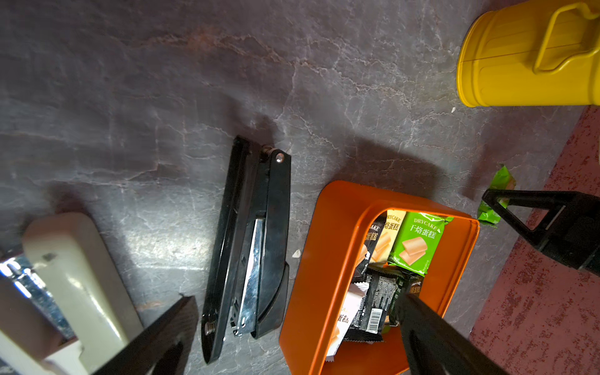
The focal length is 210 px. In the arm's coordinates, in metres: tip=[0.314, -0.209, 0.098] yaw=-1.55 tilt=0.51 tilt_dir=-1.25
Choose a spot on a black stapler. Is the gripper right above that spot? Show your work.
Black stapler: pixel (256, 247)
Where the gripper would land: (256, 237)
Offset right in the image: about 0.000 m
Offset up in the image: about -0.008 m
Image right, in the arm's axes = (cos(yaw), sin(yaw)) = (cos(-1.55), sin(-1.55)) = (0.021, -1.000)
Image up, in the arm's axes = (-sin(yaw), cos(yaw)) = (1.000, 0.021)
Move = offset right * image right + offset up * image up = 0.000 * (0.021, -1.000) + (-0.008) * (1.000, 0.021) = (-0.008, 0.000) m
New position = tip + move = (0.314, -0.209) + (-0.008, 0.000) = (0.306, -0.209) m
Length of the move = sqrt((-0.008)^2 + 0.000^2) = 0.008 m
Lined up (within 0.02 m)? 0.008 < 0.02, so yes
